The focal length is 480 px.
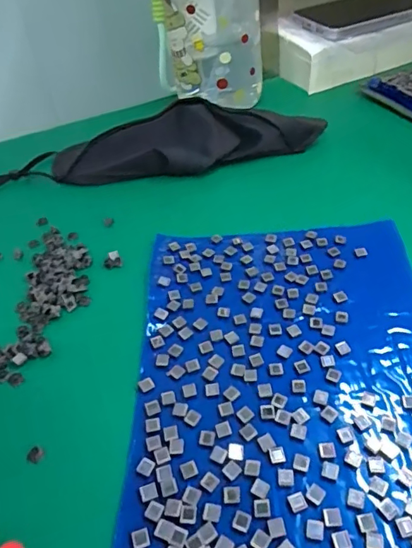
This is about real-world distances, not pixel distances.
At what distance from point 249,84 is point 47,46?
10.74 inches

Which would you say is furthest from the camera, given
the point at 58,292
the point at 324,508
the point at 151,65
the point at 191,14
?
the point at 151,65

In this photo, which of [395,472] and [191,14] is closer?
[395,472]

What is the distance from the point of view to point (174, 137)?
371 mm

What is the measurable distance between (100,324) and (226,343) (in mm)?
73

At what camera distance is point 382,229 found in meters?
0.30

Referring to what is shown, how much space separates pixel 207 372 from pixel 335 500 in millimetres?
78

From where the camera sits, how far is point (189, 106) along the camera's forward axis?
1.237 feet

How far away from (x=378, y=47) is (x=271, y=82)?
0.352 ft

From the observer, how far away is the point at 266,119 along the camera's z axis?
1.182 ft

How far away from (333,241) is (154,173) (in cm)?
15.3

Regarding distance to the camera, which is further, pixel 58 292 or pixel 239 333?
pixel 58 292

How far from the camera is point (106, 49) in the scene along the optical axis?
1.795ft

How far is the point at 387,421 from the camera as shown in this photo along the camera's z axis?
0.21 metres

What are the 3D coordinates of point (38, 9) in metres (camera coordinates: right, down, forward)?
(-0.171, -0.270, 0.476)

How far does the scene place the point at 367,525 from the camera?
183mm

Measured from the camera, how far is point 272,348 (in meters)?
0.24

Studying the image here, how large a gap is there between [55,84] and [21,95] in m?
0.06

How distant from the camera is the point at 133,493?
0.658 feet

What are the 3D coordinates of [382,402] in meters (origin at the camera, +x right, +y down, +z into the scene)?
(0.079, 0.057, 0.216)

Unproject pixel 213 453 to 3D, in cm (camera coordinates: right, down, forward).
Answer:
(0.3, 7.5, 20.8)

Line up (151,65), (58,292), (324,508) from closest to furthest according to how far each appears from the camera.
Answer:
(324,508)
(58,292)
(151,65)

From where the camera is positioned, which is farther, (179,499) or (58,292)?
(58,292)
